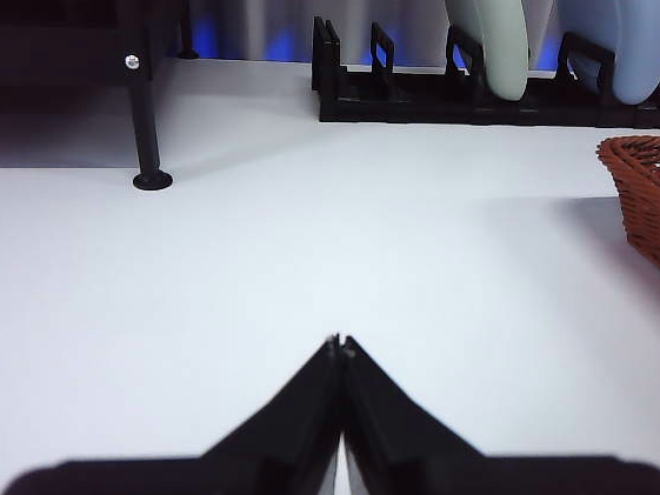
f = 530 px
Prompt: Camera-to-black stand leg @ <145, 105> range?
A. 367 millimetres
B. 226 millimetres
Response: A

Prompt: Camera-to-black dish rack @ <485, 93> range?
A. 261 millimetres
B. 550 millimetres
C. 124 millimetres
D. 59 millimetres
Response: B

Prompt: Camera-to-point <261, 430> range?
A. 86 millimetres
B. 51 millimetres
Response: A

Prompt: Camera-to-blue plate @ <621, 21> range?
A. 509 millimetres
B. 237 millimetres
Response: A

